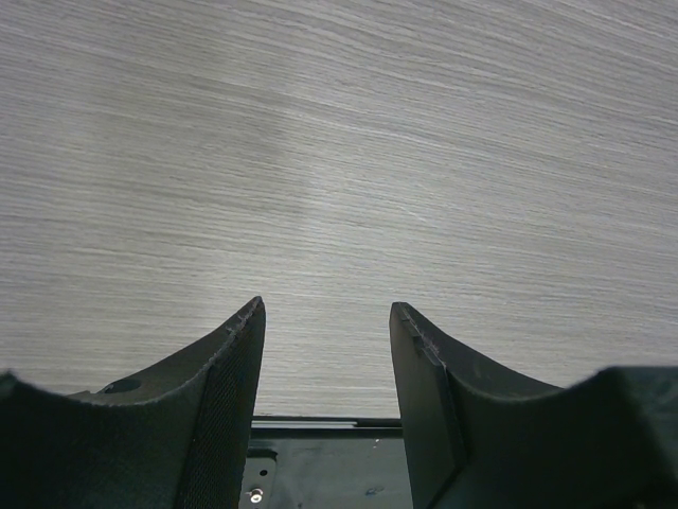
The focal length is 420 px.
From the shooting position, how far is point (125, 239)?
0.836 ft

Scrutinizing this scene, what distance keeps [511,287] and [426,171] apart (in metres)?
0.126

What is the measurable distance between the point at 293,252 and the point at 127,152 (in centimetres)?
11.7

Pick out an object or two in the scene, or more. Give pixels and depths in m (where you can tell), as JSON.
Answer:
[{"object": "small screw", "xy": [253, 494]}, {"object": "black plate", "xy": [324, 467], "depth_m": 0.350}, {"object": "grey wood-grain table", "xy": [339, 128], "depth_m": 0.264}]

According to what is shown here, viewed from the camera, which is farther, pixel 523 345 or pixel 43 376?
pixel 523 345

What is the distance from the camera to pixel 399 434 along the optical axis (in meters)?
0.360

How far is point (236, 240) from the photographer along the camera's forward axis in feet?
0.891

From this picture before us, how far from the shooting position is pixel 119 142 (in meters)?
0.237

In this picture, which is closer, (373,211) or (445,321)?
(373,211)

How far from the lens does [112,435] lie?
0.048m

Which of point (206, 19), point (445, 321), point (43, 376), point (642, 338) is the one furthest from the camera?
point (642, 338)

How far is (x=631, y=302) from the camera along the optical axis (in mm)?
374

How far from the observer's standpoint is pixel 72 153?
0.233 metres

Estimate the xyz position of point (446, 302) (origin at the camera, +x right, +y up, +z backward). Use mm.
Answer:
(83, -36, -326)

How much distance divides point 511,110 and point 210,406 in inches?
11.14

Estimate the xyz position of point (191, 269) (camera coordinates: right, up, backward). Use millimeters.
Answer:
(-97, -8, -271)

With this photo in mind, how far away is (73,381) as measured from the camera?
277 millimetres
